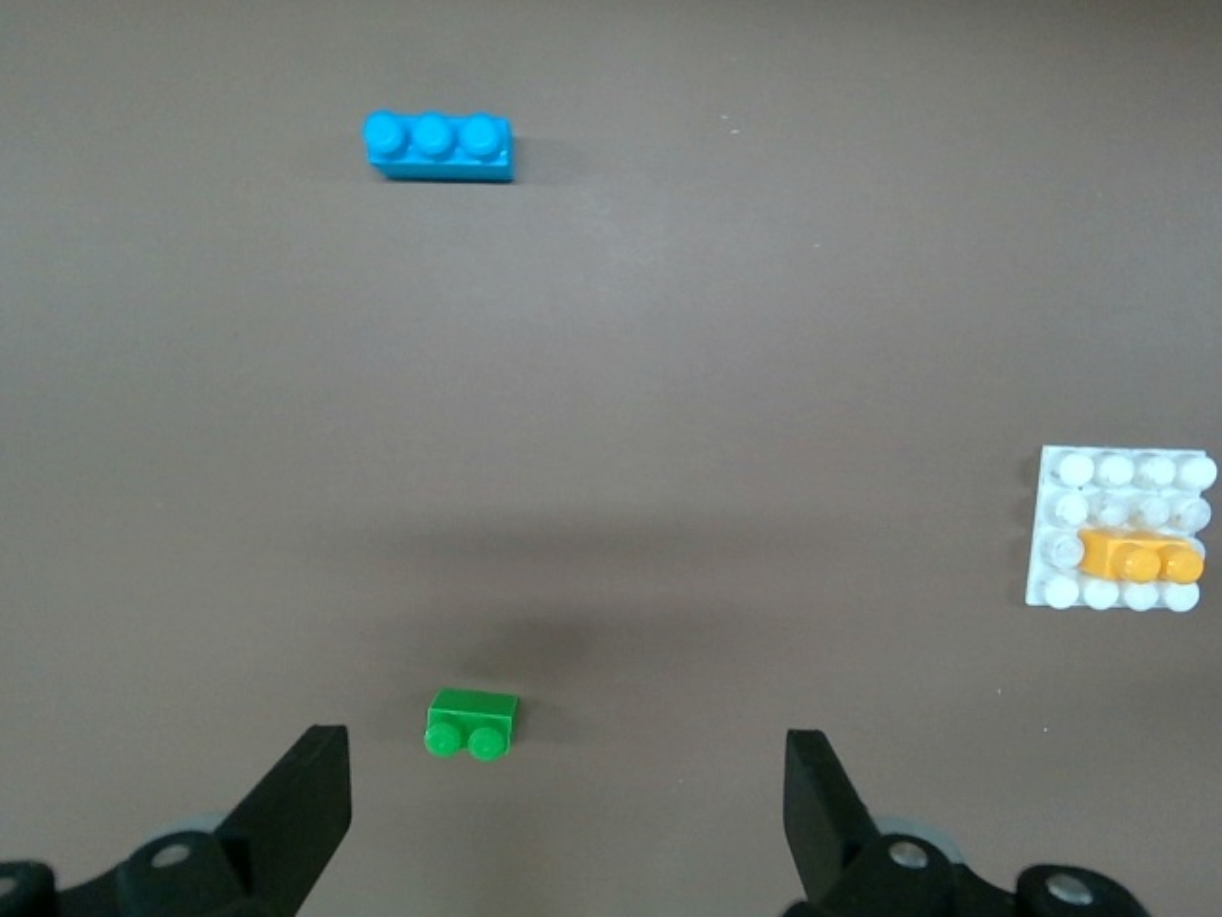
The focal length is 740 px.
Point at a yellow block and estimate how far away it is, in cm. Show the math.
Pixel: (1117, 554)
Edges: (1139, 582), (1142, 532)
Size in the image = √((1142 - 1139)² + (582 - 532)²) = 50 px
Real size ≈ 3.8 cm
Depth = focal length · real size / size in the image = 740 · 3.8 / 50 = 56.2 cm
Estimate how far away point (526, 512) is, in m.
0.57
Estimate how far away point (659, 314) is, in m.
0.55
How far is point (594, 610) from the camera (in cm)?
58.1
